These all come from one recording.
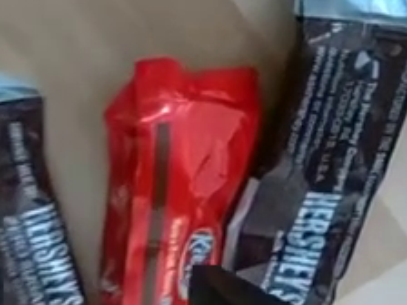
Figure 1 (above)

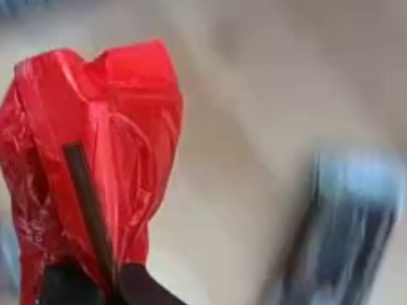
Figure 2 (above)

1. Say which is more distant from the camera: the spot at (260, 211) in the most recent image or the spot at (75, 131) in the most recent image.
the spot at (260, 211) in the most recent image
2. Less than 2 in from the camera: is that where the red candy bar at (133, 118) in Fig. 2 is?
no
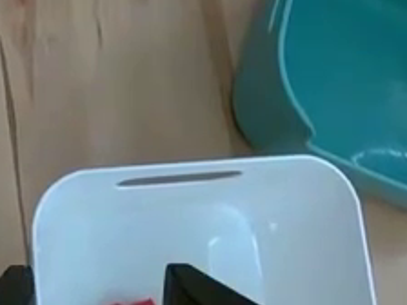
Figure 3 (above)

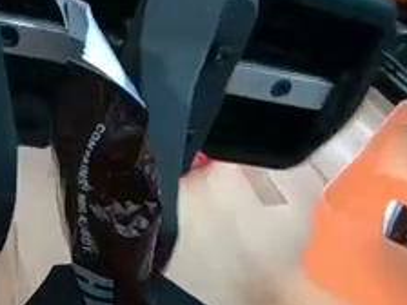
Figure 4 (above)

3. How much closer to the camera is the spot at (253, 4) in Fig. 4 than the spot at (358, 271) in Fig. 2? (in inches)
2.3 in
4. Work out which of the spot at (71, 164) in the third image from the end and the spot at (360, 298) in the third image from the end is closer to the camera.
the spot at (71, 164) in the third image from the end
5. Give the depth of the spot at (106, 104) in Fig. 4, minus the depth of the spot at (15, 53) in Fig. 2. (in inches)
-4.3 in
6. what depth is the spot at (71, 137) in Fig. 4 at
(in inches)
roughly 3.5 in
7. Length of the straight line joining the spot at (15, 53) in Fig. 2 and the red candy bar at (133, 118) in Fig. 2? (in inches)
roughly 4.3 in
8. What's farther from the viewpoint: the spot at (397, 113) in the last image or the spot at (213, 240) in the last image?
the spot at (397, 113) in the last image
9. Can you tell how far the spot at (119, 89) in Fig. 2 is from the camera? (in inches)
roughly 3.9 in
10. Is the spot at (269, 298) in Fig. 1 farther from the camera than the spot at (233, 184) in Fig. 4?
no
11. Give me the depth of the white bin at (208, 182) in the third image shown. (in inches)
roughly 10.8 in
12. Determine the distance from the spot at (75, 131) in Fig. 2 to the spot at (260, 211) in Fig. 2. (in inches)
roughly 5.0 in
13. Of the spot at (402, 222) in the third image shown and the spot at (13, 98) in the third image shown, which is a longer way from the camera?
the spot at (402, 222) in the third image shown
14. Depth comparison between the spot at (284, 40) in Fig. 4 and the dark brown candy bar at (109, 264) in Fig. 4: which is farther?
the spot at (284, 40) in Fig. 4
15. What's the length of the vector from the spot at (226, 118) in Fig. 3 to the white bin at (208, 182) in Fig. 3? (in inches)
roughly 3.1 in
